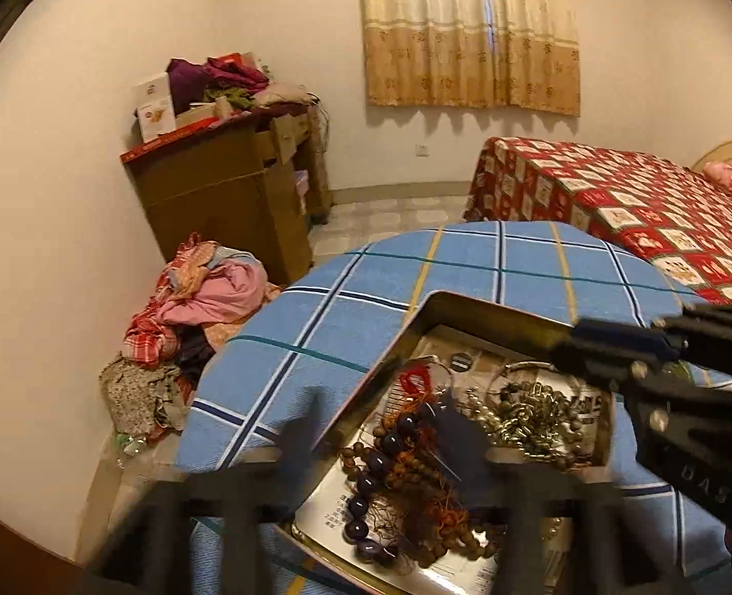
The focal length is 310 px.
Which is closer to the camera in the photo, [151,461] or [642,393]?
[642,393]

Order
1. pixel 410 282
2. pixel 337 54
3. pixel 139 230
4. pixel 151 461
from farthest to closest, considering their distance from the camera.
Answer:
pixel 337 54 → pixel 139 230 → pixel 151 461 → pixel 410 282

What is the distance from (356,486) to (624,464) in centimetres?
18.1

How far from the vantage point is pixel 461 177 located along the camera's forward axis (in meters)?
2.07

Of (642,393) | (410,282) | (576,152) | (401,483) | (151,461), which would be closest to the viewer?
(642,393)

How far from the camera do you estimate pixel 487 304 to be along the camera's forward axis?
8.54 inches

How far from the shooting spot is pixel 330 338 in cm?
26.0

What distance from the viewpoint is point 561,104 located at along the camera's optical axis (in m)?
1.54

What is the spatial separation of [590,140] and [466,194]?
3.730 ft

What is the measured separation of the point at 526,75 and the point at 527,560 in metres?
2.29

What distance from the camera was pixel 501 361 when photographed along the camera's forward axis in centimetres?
22.4

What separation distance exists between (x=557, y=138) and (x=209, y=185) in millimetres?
2239

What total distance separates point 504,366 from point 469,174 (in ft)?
7.06

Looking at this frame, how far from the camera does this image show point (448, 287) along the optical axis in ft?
0.99

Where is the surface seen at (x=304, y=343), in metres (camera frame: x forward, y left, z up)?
(0.257, 0.052, -0.038)

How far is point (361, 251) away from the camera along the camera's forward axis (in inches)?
14.47

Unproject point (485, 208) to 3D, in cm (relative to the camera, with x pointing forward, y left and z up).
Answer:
(132.2, -53.8, 41.1)

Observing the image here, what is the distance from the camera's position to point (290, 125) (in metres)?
1.08

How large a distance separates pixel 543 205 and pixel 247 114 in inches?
36.55

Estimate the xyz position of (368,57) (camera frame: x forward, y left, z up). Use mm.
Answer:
(1525, 6, 1487)

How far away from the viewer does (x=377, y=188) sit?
2.15 m

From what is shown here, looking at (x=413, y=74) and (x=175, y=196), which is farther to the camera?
(x=413, y=74)

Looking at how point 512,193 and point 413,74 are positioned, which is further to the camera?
point 413,74
